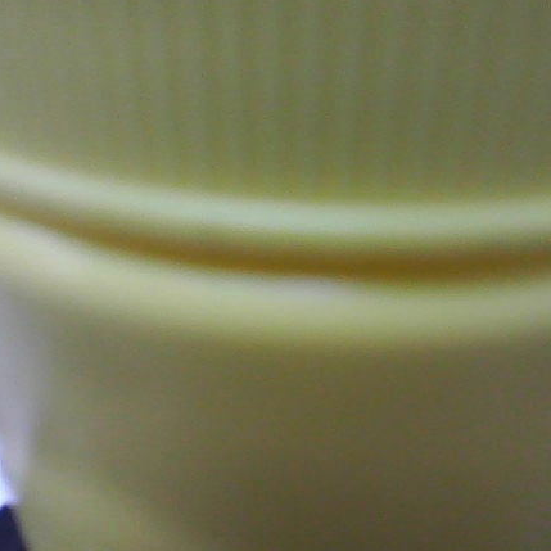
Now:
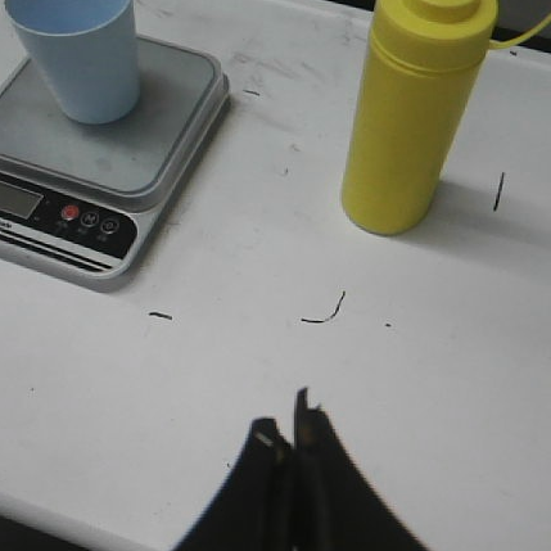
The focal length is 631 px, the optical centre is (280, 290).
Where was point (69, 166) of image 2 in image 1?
out of view
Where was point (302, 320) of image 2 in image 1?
out of view
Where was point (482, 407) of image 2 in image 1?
out of view
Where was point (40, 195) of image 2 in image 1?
out of view
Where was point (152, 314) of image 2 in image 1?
out of view
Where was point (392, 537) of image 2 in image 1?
on the gripper
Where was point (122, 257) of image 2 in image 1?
out of view
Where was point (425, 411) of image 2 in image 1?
out of view
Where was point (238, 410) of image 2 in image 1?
out of view
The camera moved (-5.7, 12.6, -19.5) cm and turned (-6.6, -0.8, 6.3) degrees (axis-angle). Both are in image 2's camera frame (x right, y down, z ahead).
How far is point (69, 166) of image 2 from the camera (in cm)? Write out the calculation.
Match in image 1: out of view, so can't triangulate
Depth ≈ 42.6 cm
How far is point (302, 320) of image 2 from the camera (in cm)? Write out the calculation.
Match in image 1: out of view, so can't triangulate
Depth ≈ 41.5 cm
